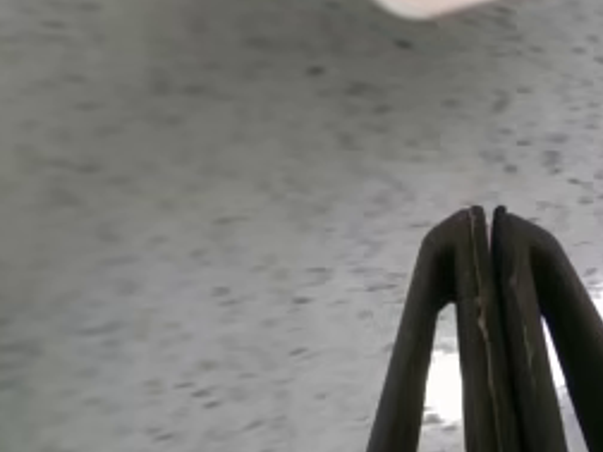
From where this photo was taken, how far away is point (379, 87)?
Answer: 23.9 cm.
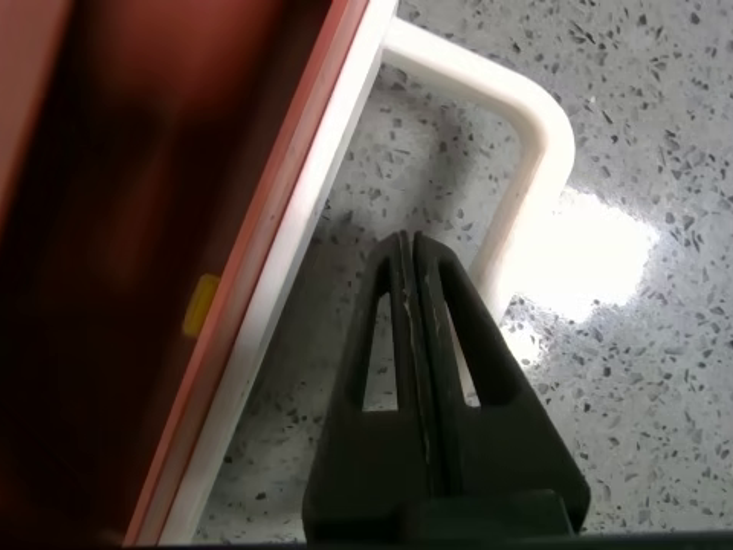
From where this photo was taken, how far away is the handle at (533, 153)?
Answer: 7.7 cm.
